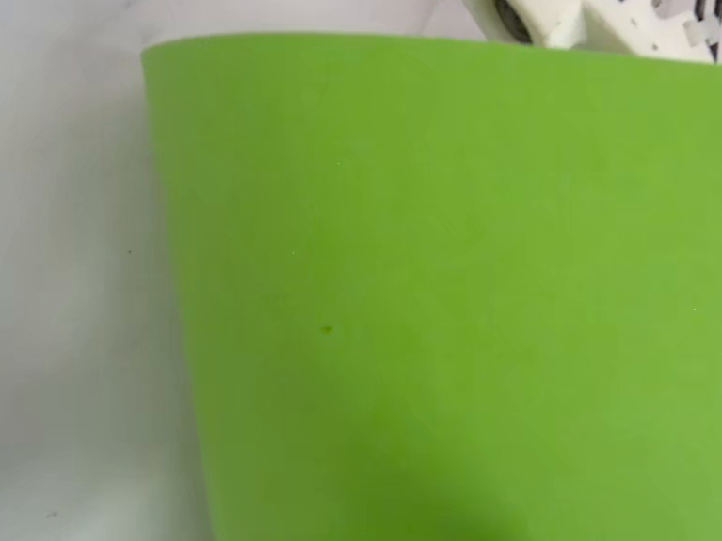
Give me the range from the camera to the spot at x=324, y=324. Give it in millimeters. 92 millimeters.
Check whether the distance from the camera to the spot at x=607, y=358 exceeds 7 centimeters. Yep.
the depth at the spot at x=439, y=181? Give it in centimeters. 8.8 centimeters.
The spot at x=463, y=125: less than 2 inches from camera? Nope.
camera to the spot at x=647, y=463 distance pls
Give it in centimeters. 9.2 centimeters.
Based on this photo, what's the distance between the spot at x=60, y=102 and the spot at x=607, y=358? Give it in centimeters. 12.1 centimeters.
